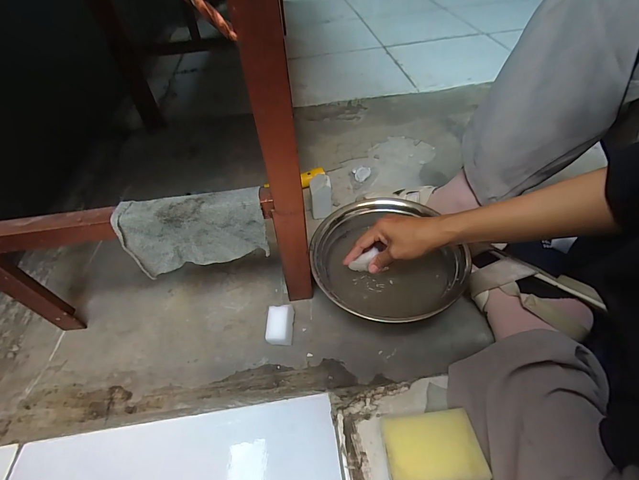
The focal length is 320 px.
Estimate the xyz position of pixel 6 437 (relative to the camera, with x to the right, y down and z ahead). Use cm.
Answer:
(-40.2, 25.4, 41.7)

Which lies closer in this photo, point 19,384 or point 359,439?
point 359,439

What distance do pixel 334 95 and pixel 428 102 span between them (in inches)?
11.15

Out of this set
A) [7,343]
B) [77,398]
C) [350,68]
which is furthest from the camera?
[350,68]

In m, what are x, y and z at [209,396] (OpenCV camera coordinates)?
(-0.148, 0.211, 0.437)

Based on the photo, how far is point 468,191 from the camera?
0.507 metres

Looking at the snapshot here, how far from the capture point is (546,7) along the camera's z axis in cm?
37.2

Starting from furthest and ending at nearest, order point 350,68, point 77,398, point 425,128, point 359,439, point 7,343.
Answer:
point 350,68, point 425,128, point 7,343, point 77,398, point 359,439

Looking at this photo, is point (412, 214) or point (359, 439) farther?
point (412, 214)

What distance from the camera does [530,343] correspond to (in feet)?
1.266

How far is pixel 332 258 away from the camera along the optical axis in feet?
1.745

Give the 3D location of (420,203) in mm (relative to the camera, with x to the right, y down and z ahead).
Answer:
(172, -61, 551)

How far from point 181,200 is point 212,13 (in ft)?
0.662

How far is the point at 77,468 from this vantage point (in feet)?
1.286

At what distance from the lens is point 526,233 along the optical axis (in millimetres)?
382

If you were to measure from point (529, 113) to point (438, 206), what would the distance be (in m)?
0.178

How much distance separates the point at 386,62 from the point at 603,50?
916 millimetres

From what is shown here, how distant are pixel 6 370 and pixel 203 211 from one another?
430 millimetres

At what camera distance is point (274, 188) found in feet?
1.173

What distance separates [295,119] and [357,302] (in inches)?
22.95

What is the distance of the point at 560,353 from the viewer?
14.43 inches

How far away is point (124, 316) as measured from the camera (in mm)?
529
